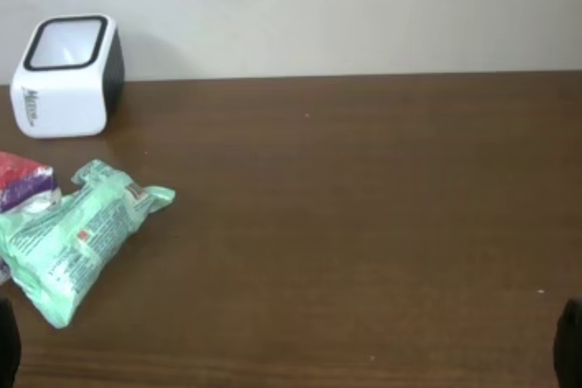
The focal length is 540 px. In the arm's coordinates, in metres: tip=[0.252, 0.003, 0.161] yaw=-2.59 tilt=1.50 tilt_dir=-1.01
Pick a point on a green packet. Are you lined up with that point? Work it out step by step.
Green packet: pixel (56, 238)
Where the gripper would land if it went straight down: below the picture
Offset right in the picture ≈ -0.145 m
Offset up in the picture ≈ 0.184 m
Picture right, in the arm's axes = (cos(yaw), sin(yaw)) = (cos(-2.59), sin(-2.59)) = (-0.852, -0.524)
Picture up, in the arm's axes = (-sin(yaw), cos(yaw)) = (0.524, -0.852)
Move = offset right · picture right + offset up · picture up = -0.145 · (-0.852, -0.524) + 0.184 · (0.524, -0.852) = (0.220, -0.081) m
Target = tip + move = (0.252, 0.003) + (0.220, -0.081) = (0.472, -0.078) m
Length of the move = √(0.220² + (-0.081)²) = 0.234 m
Lined up (within 0.02 m)? 0.234 ≥ 0.02, so no
